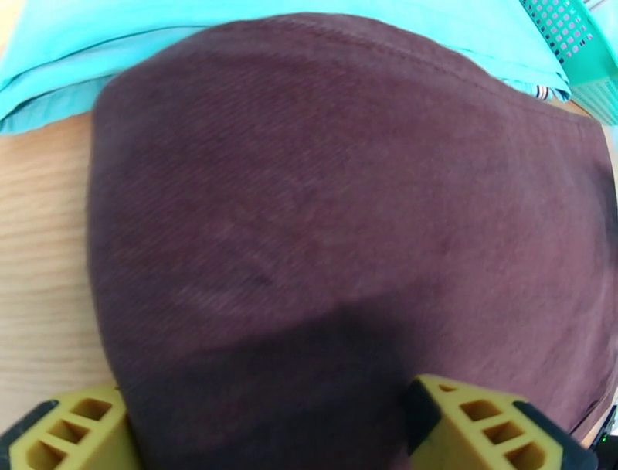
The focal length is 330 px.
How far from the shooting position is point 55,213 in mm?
91

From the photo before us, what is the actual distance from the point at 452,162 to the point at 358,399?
0.075 m

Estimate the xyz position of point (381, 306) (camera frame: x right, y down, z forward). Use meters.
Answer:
(0.023, 0.017, 0.078)

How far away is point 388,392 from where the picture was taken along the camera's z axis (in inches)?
3.17

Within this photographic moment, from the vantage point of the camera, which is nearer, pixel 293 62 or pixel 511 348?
pixel 293 62

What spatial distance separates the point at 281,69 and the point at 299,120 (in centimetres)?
1.4

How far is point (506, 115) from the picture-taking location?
0.105 metres

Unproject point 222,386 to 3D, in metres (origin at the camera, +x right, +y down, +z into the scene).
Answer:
(-0.014, 0.031, 0.062)

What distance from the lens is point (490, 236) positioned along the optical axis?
9.6cm

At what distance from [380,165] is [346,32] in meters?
0.041

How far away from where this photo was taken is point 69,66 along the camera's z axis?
0.272 ft

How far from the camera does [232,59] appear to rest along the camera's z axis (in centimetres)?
6.6

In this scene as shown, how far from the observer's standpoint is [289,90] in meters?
0.071

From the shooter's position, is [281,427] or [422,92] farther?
[422,92]

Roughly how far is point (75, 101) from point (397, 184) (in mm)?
115

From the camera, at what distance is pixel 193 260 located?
0.062 meters

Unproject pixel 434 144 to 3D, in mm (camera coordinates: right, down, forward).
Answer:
(44, -28, 88)

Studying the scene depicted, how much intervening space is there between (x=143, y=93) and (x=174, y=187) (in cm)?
2.4

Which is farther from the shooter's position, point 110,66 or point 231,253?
point 110,66

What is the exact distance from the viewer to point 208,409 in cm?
6.0

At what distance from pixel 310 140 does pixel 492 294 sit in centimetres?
8.3
